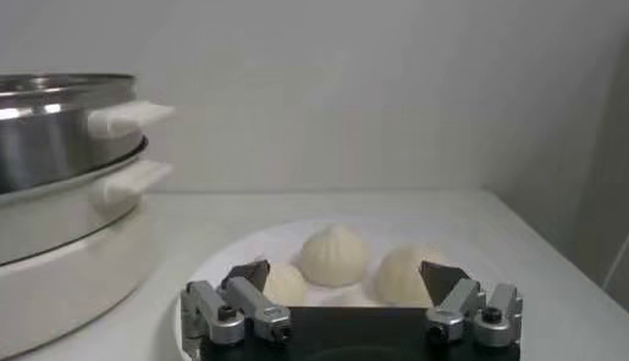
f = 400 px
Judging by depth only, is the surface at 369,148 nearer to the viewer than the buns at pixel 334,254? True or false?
False
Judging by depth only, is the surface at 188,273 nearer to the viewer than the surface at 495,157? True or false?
True
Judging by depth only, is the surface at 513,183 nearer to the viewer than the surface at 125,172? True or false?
False
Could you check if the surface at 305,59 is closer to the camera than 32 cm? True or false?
False
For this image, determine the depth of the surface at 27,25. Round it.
64 cm
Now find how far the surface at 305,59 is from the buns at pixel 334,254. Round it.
35 cm
